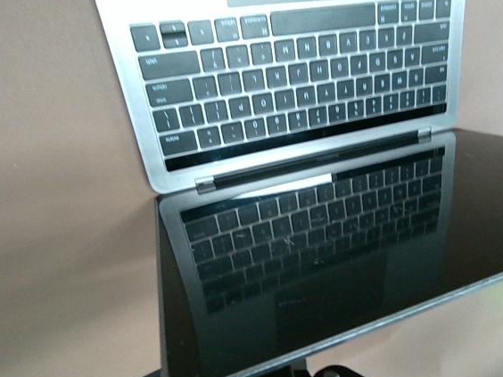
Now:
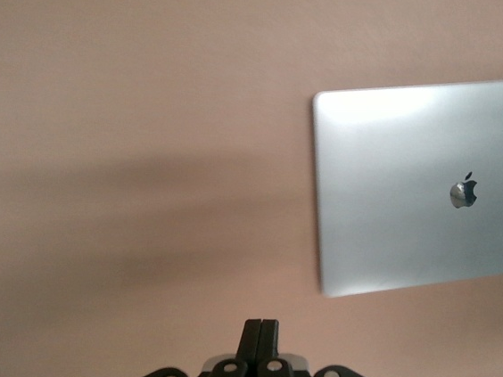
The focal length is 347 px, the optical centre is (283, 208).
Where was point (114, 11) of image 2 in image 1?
out of view
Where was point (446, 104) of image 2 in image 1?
out of view
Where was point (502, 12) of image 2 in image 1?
out of view
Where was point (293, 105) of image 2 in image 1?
out of view
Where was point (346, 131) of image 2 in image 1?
out of view
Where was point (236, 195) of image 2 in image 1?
out of view
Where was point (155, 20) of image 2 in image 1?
out of view
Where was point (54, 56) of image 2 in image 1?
out of view
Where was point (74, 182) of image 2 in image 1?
out of view
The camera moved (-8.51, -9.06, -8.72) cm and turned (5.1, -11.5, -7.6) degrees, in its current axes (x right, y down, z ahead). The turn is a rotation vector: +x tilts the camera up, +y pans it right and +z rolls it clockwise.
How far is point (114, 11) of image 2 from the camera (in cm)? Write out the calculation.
Match in image 1: out of view, so can't triangulate
Depth by eye ~ 27.8 cm
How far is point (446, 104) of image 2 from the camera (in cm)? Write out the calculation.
Match in image 1: out of view, so can't triangulate
Depth by eye ~ 33.2 cm
